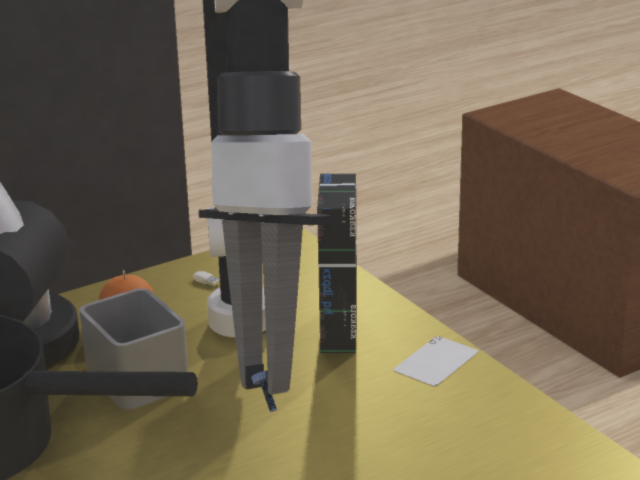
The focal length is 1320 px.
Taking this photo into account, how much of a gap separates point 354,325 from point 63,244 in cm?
32.7

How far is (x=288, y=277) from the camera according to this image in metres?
0.904

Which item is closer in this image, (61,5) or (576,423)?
(576,423)

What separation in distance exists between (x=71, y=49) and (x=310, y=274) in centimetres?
51.0

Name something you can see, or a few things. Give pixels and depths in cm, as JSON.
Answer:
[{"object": "card", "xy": [435, 360], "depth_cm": 140.6}, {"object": "bolt", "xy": [262, 382], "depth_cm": 92.9}]

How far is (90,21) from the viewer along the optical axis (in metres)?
1.826

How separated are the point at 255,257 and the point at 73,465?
0.420 metres

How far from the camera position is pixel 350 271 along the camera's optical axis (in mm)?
1379

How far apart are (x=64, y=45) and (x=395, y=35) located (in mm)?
2933

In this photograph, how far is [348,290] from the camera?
1.389 meters

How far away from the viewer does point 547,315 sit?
109.98 inches

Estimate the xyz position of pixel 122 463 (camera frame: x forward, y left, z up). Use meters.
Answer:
(1.254, 0.187, -0.212)

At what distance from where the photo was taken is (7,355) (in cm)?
133.5

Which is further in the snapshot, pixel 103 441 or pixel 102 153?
pixel 102 153

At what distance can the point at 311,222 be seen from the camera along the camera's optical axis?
0.868 m

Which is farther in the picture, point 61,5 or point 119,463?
point 61,5

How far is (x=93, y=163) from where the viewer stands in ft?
6.270

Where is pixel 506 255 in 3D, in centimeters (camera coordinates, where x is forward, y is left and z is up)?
(286.3, -40.3, -3.4)
